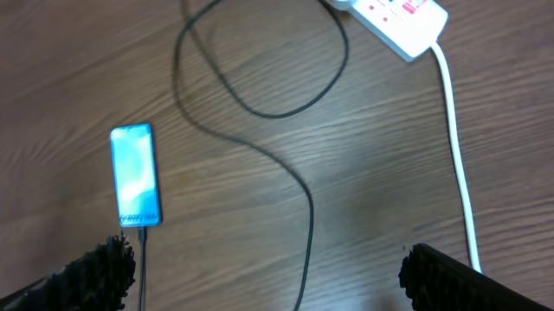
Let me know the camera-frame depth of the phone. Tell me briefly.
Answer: Approximately 437 millimeters.
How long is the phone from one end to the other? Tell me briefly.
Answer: Probably 158 millimeters.
